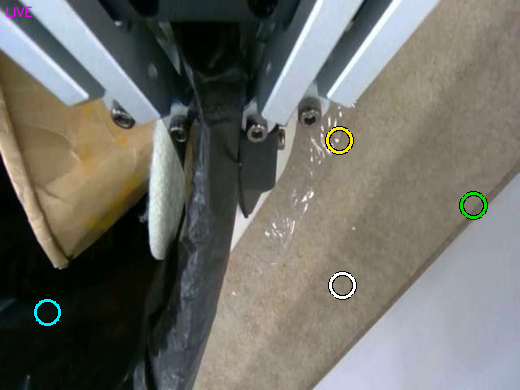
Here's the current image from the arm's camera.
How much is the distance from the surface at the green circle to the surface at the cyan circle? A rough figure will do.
20 inches
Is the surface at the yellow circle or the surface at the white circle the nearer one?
The surface at the yellow circle
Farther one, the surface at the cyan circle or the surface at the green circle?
The surface at the green circle
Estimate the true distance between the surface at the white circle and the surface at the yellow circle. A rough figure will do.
8 inches
